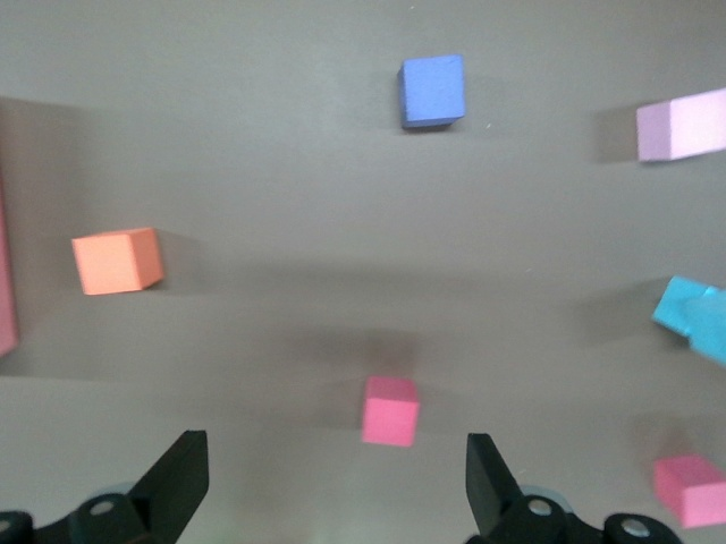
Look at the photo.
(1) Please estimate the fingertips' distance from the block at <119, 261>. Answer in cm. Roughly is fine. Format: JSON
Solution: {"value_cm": 40}
